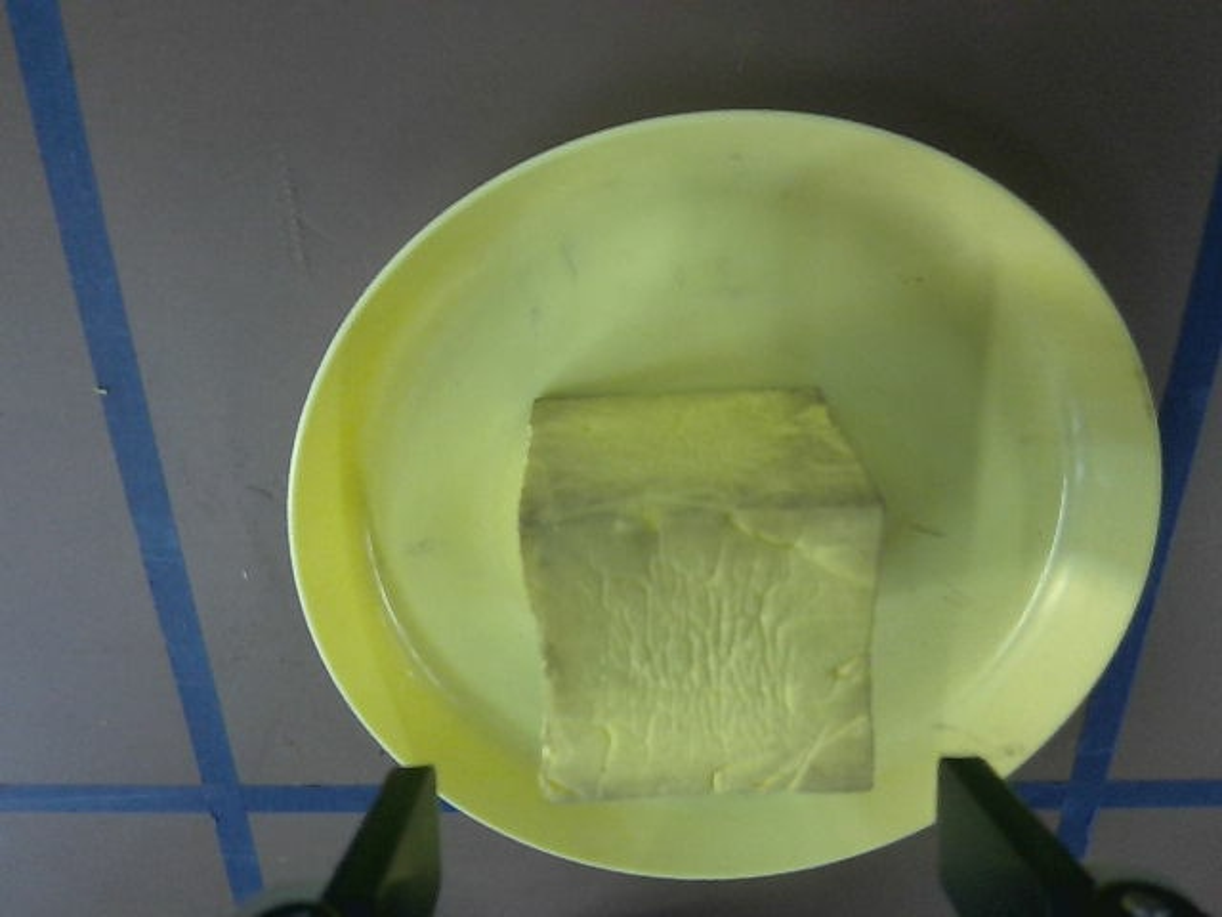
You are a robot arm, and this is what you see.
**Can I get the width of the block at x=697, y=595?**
5.7cm

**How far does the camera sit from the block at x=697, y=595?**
14.7cm

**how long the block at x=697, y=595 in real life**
8.1cm

